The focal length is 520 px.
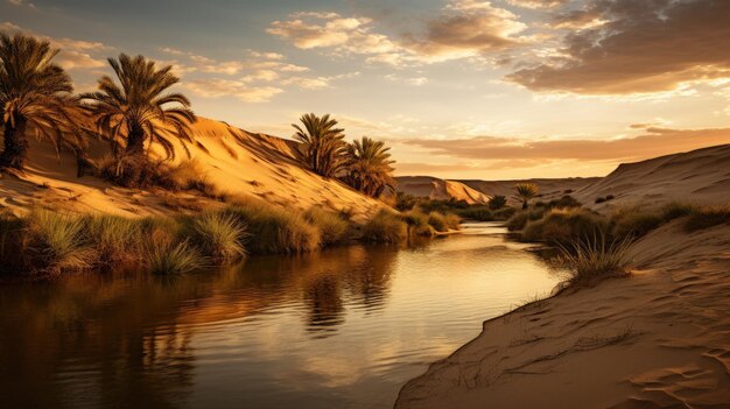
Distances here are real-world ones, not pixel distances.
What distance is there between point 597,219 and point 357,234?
10.0 metres

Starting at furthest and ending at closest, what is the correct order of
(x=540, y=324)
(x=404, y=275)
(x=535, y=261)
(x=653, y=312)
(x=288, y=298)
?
(x=535, y=261)
(x=404, y=275)
(x=288, y=298)
(x=540, y=324)
(x=653, y=312)

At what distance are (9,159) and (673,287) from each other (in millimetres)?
22268

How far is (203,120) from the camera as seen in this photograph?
3644 centimetres

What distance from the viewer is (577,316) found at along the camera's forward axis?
5.60 meters

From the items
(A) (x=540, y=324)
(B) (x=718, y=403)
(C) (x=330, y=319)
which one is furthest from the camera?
(C) (x=330, y=319)

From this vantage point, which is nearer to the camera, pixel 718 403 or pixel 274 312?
pixel 718 403

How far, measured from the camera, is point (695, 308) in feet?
15.1

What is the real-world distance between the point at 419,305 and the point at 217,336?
11.5 ft

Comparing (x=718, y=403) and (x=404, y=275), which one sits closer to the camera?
(x=718, y=403)

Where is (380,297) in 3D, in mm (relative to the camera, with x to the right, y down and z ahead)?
(296, 1752, 9727)

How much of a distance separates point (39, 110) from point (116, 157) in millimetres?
4000

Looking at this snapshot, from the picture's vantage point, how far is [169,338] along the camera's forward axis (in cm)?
678

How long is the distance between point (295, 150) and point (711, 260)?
38.5 m

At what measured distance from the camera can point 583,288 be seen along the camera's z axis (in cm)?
723

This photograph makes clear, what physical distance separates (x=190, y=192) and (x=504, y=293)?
17708mm

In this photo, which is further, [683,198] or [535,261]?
[683,198]

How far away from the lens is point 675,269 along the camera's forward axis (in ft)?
21.8

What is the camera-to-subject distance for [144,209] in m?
20.0

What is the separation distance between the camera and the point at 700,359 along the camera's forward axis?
3574mm

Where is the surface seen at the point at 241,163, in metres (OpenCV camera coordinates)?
(-7.98, -2.65, 33.59)

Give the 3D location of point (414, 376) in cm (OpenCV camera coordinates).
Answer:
(49, 169, 507)

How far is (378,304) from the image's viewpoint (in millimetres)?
9031
